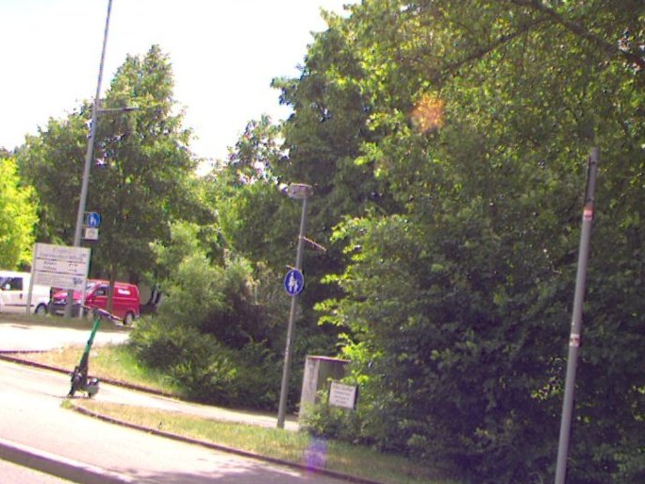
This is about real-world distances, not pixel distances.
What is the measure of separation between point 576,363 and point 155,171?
20780 millimetres

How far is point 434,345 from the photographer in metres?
9.15

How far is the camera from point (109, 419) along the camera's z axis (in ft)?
33.0

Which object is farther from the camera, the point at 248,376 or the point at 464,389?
the point at 248,376

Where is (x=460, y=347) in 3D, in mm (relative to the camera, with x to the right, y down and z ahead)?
(1278, 942, 8539)

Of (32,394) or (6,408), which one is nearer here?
(6,408)

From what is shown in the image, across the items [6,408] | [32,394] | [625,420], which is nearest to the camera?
[625,420]

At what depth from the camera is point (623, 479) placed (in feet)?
27.2

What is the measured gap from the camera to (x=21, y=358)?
1787cm

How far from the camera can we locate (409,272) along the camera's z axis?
9.78m

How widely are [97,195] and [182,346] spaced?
29.6 ft

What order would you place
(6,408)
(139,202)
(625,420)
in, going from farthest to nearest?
(139,202) > (6,408) > (625,420)

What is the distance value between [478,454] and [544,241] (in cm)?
233

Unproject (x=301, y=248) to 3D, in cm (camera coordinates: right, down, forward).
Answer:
(-57, 19, 2492)

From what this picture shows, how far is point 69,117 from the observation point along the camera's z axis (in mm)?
27456

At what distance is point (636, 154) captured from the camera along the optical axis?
974 centimetres

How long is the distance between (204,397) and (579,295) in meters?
12.2

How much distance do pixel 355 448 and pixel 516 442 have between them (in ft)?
13.2

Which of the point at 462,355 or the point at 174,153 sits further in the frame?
the point at 174,153

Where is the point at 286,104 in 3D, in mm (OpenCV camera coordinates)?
(-1081, -3915, 28085)

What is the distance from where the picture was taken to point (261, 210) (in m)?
27.0

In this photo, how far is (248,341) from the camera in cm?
2222

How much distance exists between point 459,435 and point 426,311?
1.31m
